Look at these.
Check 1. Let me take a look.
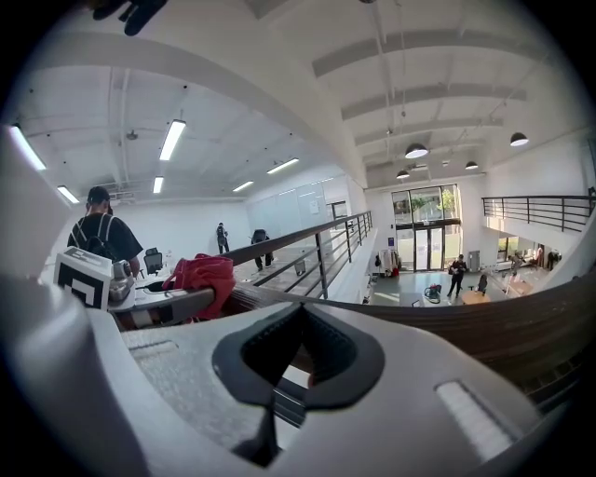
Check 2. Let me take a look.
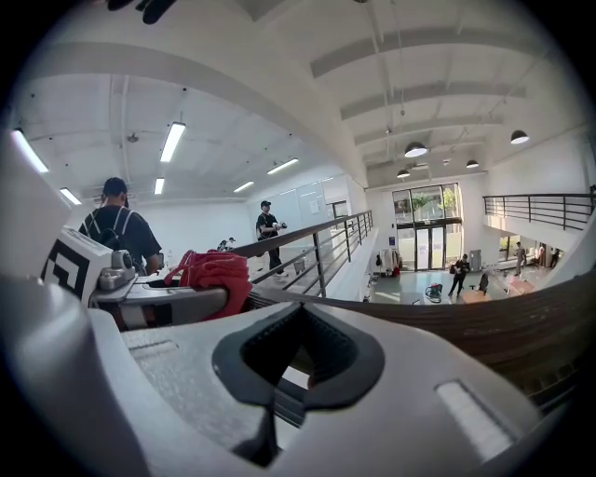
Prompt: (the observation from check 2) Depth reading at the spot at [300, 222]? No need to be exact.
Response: Roughly 5.3 m.

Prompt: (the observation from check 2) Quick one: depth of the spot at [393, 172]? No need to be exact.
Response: Depth: 5.6 m.

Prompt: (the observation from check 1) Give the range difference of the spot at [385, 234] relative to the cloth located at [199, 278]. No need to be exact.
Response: The spot at [385, 234] is 6.3 m farther back.

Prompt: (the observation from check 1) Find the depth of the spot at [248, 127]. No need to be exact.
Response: It's about 2.9 m away.

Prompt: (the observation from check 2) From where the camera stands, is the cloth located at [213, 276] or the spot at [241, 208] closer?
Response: The cloth located at [213, 276] is closest.

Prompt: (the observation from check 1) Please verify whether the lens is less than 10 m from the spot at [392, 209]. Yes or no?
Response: yes

